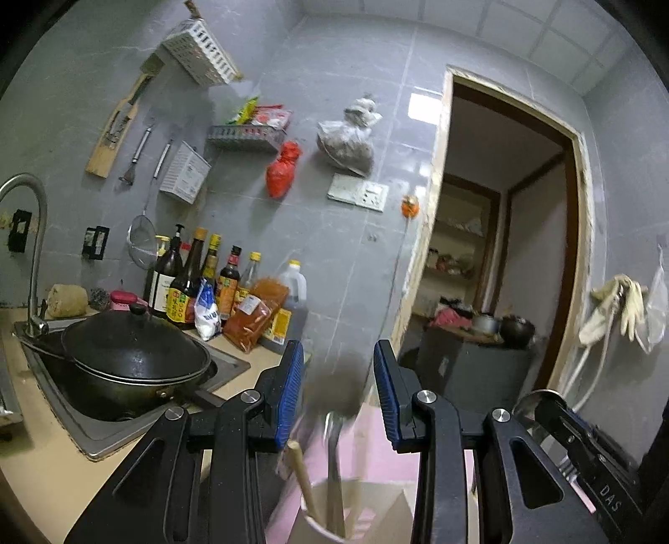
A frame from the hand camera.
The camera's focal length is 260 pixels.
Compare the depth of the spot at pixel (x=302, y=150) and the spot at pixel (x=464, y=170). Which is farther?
The spot at pixel (x=464, y=170).

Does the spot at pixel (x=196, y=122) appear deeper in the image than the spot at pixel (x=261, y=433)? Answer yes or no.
Yes.

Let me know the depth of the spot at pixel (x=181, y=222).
Approximately 727 mm.

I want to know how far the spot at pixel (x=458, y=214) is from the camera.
Approximately 2006 mm.

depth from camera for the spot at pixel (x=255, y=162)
Approximately 788 mm.

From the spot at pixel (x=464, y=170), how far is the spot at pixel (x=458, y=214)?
Approximately 396 mm.

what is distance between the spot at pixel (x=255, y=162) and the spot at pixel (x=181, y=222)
Approximately 322 mm.

